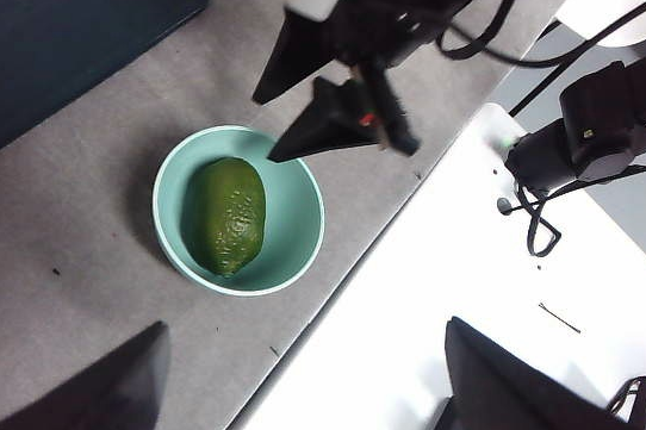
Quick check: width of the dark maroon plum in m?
No dark maroon plum in view, so I can't say.
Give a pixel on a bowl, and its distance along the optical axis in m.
294,197, 0.408m
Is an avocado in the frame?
yes
